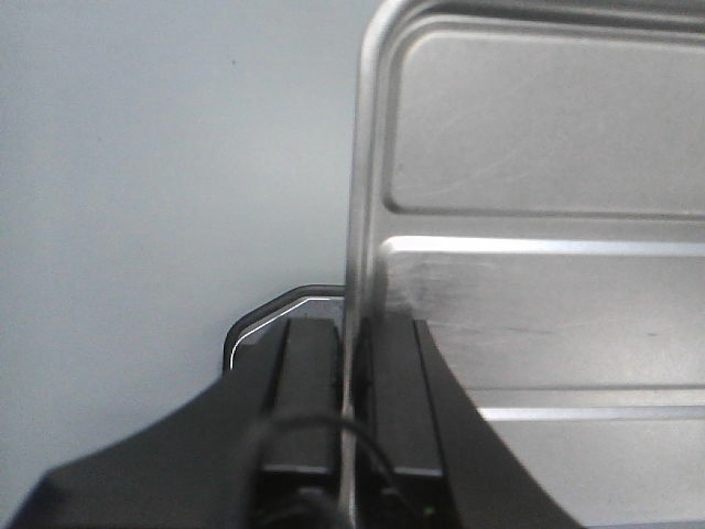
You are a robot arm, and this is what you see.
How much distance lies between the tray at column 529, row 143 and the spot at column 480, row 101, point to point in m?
Roughly 0.016 meters.

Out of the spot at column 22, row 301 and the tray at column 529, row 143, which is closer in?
The tray at column 529, row 143.

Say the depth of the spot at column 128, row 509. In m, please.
Roughly 0.055 meters.

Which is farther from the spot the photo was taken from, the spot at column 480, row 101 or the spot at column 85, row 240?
The spot at column 85, row 240.

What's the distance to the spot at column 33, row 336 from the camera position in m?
Roughly 0.932 meters.

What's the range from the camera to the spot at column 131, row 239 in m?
Roughly 0.907 meters.

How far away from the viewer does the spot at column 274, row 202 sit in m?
Roughly 0.918 meters.

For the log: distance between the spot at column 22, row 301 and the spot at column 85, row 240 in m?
Roughly 0.178 meters.

